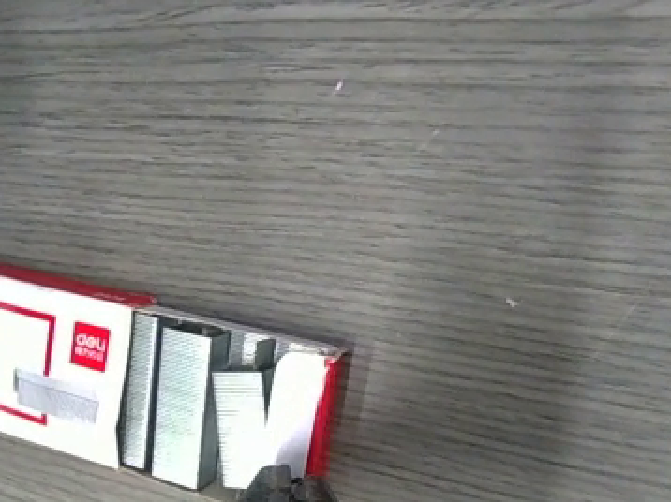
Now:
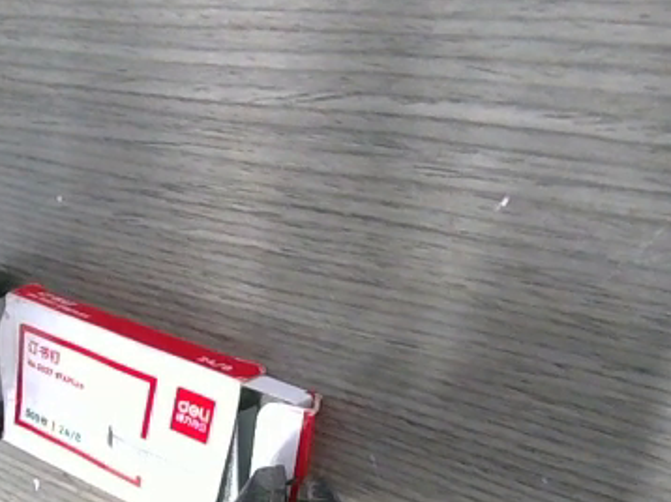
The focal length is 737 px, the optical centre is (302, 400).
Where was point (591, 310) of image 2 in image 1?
[419, 171]
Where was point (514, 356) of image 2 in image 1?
[361, 224]
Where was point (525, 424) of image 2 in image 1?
[377, 285]
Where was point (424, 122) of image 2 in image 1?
[266, 25]
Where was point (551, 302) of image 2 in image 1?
[387, 170]
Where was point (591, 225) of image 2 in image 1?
[411, 97]
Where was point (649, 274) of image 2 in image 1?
[462, 132]
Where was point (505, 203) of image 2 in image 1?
[339, 87]
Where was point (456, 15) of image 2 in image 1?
out of view
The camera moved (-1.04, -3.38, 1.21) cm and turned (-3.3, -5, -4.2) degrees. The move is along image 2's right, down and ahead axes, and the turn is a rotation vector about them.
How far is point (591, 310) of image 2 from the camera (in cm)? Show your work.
In image 1: (419, 171)
Lens distortion: small
With the camera's turn undone = (419, 171) rotated by (3.3, 5, 4.2) degrees = (508, 131)
Parallax in y = 131 - 310 = -179 px
Pixels from centre = 131 - 400 = -269 px
Depth = (focal length * move down - pixels from centre * move ahead) / parallax = (737 * (-3.38) - (-269) * 1.21) / (-179) = (-2491.06 - (-325.49)) / (-179) = -2165.57 / (-179) = 12.1 cm
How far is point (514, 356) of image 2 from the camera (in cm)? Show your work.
In image 1: (361, 224)
Lens distortion: small
With the camera's turn undone = (361, 224) rotated by (3.3, 5, 4.2) degrees = (442, 183)
Parallax in y = 183 - 356 = -173 px
Pixels from centre = 183 - 400 = -217 px
Depth = (focal length * move down - pixels from centre * move ahead) / parallax = (737 * (-3.38) - (-217) * 1.21) / (-173) = (-2491.06 - (-262.57)) / (-173) = -2228.49 / (-173) = 12.9 cm
